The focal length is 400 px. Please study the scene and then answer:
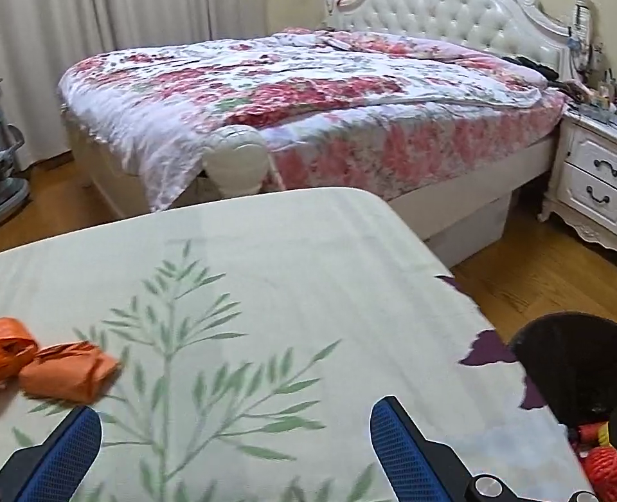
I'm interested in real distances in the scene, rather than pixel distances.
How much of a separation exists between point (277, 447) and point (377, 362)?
7.4 cm

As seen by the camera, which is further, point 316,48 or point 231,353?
point 316,48

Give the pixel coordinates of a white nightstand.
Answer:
(608, 179)

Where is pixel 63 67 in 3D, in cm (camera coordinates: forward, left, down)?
(208.0, 154.5, -130.7)

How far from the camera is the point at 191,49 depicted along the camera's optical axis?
1859mm

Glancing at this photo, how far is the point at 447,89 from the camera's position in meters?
0.974

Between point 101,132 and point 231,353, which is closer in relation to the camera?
point 231,353

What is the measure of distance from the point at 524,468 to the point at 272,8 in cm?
351.2

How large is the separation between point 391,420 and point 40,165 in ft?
9.815

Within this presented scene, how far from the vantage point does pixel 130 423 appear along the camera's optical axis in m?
0.164

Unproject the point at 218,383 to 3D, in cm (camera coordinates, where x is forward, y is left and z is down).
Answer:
(18.9, 4.5, 6.7)

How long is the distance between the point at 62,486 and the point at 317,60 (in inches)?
50.40

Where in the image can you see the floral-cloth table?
[294, 308]

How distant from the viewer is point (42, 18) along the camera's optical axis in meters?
1.819

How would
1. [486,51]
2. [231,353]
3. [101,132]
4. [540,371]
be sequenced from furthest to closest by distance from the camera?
[486,51] → [101,132] → [540,371] → [231,353]

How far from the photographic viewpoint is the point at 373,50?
168.8cm

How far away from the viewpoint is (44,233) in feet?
5.190

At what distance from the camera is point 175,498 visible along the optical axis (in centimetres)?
13.5

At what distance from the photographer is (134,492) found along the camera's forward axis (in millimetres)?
134
